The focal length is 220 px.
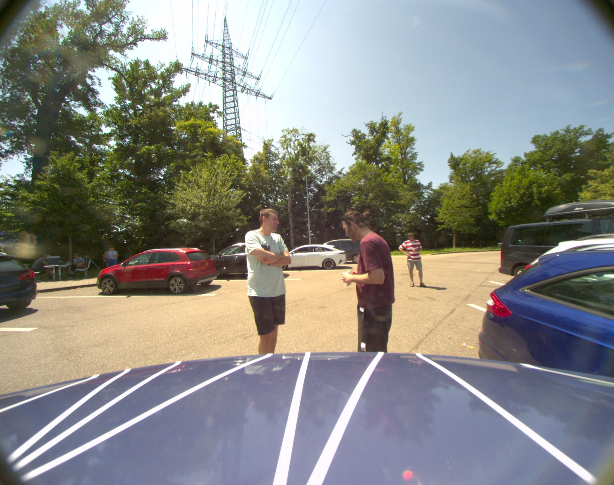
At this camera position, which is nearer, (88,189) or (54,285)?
(54,285)

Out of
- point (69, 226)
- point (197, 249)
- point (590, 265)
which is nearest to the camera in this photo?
point (590, 265)

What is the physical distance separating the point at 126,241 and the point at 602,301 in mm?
24600

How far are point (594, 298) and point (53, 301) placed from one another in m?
11.8

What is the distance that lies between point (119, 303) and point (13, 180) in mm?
23064

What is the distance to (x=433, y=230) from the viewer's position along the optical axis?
113 feet

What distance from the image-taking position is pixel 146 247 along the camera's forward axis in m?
19.5

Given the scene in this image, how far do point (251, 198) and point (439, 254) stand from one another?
2065cm

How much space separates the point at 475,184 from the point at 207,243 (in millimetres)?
43825

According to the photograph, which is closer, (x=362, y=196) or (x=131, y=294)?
(x=131, y=294)

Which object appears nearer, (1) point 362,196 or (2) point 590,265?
(2) point 590,265

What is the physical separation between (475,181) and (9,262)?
4979 centimetres

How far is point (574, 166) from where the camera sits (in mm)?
44724

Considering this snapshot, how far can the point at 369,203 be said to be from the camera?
2813cm

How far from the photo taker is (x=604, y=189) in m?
13.8

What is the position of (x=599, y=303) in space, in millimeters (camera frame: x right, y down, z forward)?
(1672, 339, 1239)

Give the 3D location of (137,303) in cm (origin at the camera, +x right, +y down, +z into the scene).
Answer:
(-515, 177, 652)

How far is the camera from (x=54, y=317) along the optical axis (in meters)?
5.44

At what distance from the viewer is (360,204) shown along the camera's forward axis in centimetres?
2561

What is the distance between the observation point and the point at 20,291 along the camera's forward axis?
529 centimetres

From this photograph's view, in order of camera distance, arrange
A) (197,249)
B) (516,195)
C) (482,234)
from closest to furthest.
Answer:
(197,249), (516,195), (482,234)

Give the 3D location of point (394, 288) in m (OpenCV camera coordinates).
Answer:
(0.72, 0.36, 1.81)

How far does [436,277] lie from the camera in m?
9.15
